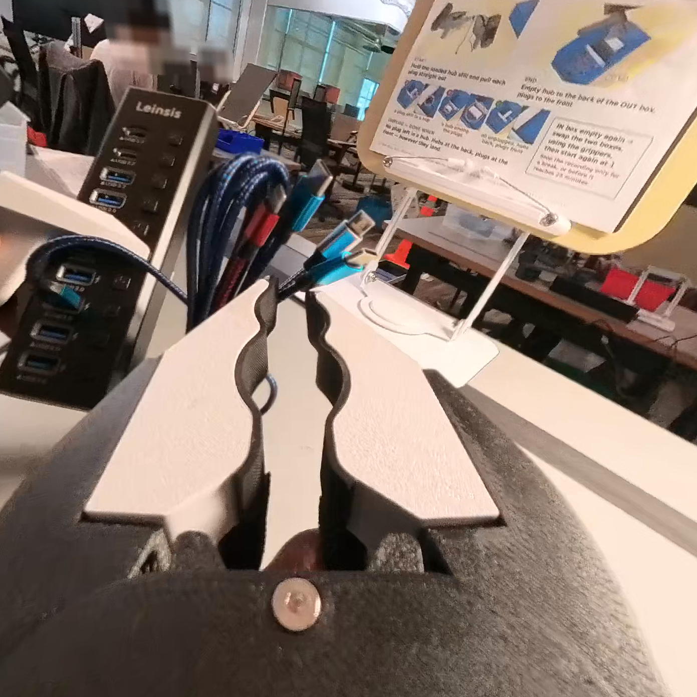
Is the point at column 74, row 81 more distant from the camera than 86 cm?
yes

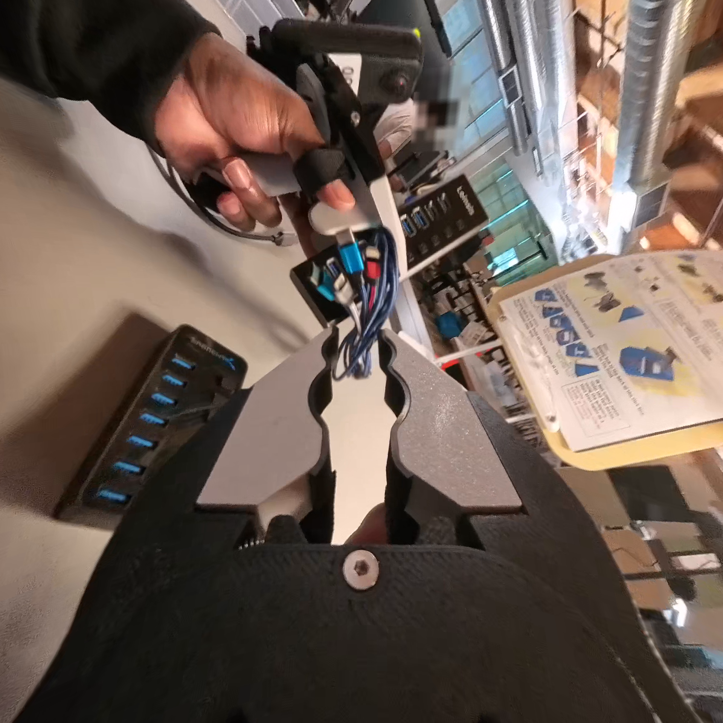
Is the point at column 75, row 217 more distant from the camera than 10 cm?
yes

